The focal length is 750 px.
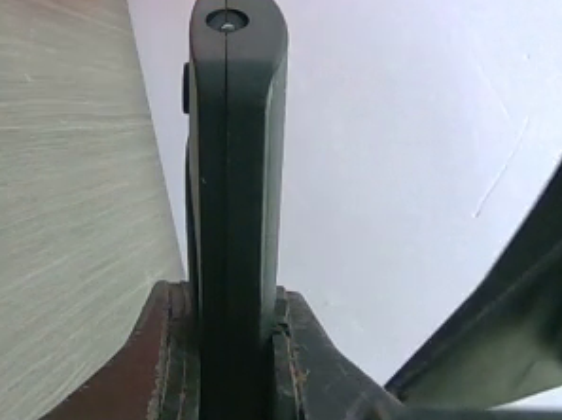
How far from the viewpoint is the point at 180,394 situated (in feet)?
0.30

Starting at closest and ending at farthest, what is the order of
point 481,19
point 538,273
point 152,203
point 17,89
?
1. point 538,273
2. point 17,89
3. point 152,203
4. point 481,19

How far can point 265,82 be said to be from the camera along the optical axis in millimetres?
91

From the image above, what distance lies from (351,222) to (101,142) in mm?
297

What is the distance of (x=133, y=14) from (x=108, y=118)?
0.19 m

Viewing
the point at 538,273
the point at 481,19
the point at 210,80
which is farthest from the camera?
the point at 481,19

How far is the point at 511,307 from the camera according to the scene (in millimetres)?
184

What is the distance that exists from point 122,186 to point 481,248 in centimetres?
37.6

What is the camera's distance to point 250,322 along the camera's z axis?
106 millimetres

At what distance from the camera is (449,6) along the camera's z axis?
2.453 ft

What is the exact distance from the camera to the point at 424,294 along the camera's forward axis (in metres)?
0.78

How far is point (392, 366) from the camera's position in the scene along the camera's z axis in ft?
2.58

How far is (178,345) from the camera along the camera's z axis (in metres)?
0.11

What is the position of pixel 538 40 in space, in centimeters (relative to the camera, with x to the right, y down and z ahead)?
(25.5, -16.8, 74.6)

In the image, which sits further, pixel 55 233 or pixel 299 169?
pixel 299 169

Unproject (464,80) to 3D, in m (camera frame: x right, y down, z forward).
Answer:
(0.184, -0.130, 0.754)

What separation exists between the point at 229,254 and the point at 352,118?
0.68 m

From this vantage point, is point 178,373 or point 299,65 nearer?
point 178,373

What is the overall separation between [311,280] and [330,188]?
0.10m

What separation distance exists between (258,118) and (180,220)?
2.226 ft

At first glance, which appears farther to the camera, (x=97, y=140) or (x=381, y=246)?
(x=381, y=246)

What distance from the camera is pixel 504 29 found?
747 millimetres

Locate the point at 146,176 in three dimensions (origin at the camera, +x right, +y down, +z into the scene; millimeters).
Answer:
(-126, -31, 689)
